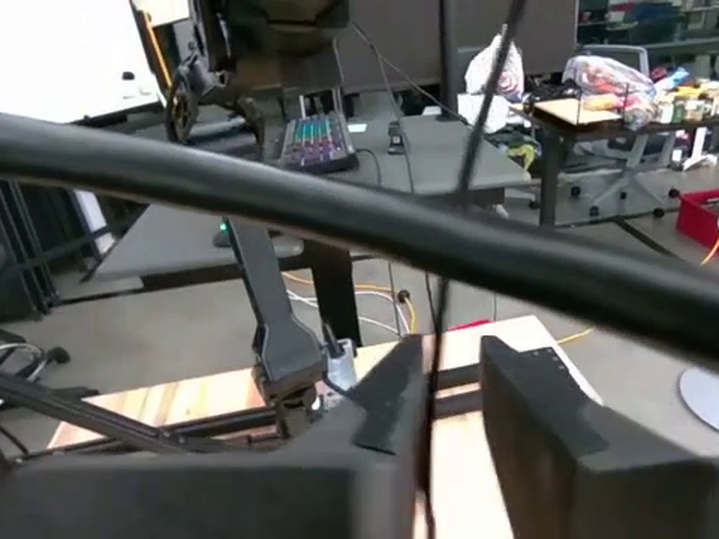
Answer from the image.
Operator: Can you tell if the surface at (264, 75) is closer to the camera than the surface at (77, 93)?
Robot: yes
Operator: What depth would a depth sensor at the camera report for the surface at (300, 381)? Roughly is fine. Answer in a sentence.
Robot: Its depth is about 24 inches.
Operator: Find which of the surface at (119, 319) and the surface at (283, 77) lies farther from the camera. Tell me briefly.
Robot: Looks like the surface at (119, 319).
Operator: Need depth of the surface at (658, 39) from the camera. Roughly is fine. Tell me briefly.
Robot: 123 inches from the camera.
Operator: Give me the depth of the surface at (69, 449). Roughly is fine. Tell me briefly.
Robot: 27 inches from the camera.
